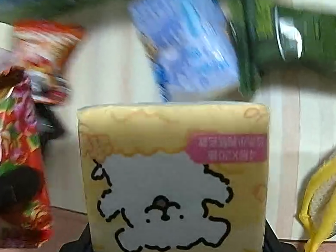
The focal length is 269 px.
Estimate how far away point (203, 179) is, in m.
0.082
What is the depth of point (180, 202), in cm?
8.3
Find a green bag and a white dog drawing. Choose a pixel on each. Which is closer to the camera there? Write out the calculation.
Green bag: at (314, 46), depth ≈ 14.2 cm
White dog drawing: at (175, 206), depth ≈ 8.4 cm
Comparison: 8.4 < 14.2
Closer to the camera: white dog drawing
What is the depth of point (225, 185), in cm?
8.2
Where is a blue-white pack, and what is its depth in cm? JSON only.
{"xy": [188, 41], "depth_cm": 16.3}
